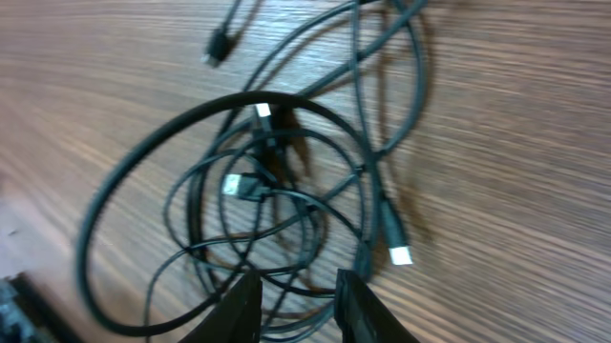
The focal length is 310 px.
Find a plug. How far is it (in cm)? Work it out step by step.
Pixel: (244, 186)
Edges: (246, 173), (246, 200)
Span in pixels = 200 - 173 = 27 px
Real span: about 1.5 cm
Distance = focal length * real span / span in pixels = 310 * 1.5 / 27 = 17.2 cm
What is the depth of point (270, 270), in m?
0.186
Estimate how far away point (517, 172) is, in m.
0.119
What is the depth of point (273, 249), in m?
0.184
